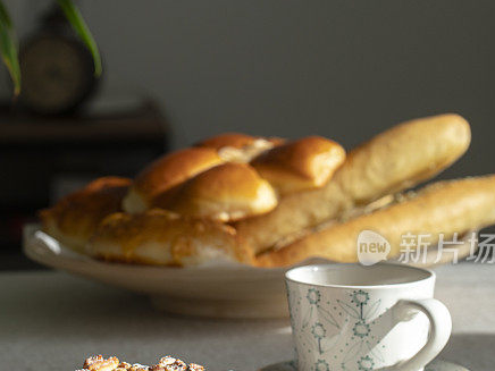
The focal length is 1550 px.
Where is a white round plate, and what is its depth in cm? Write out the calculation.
Location: (178, 279)
Edges: (22, 249), (464, 252)
Apparent size = √((464 − 22)² + (252 − 249)²) = 442 px
Physical size ≈ 33.7 cm
Depth = focal length × physical size / apparent size = 1550 × 33.7 / 442 = 118.2 cm
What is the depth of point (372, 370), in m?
0.949
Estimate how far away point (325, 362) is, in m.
0.959
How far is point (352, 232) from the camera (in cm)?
117.8
